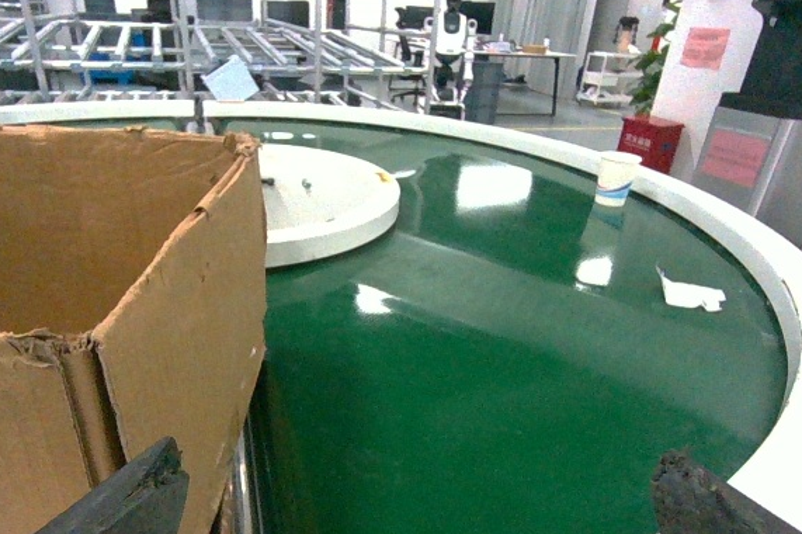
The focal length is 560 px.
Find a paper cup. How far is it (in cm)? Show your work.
Pixel: (617, 176)
Edge pixels: (611, 206), (622, 152)
Apparent size = sqrt((622 - 611)^2 + (206 - 152)^2) = 55 px
True size ≈ 10.1 cm
Distance = focal length * true size / apparent size = 560 * 10.1 / 55 = 102.8 cm
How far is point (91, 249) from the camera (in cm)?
47.6
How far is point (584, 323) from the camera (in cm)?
63.5
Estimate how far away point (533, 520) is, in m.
0.383
